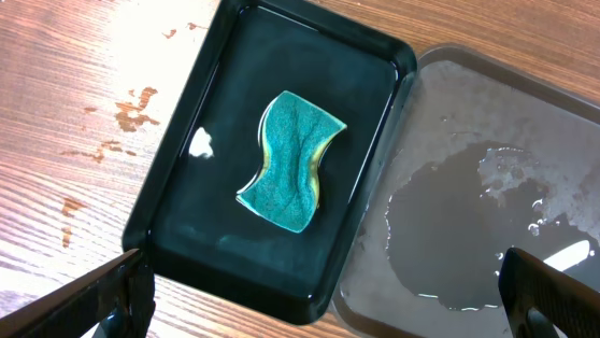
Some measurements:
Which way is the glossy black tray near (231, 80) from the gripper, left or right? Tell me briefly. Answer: Confirmed: left.
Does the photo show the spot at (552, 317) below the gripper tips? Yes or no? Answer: Yes.
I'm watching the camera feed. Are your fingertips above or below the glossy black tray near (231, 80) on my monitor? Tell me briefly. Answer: In the shot, the fingertips are below the glossy black tray near (231, 80).
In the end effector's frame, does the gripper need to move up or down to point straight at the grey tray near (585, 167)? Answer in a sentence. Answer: Go down.
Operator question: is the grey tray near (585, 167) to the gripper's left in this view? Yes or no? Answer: no
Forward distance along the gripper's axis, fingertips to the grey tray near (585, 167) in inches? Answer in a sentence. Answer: I'd say 9.7 inches.
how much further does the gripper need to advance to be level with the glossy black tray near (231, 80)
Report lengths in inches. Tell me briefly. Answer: The glossy black tray near (231, 80): 10.2 inches.
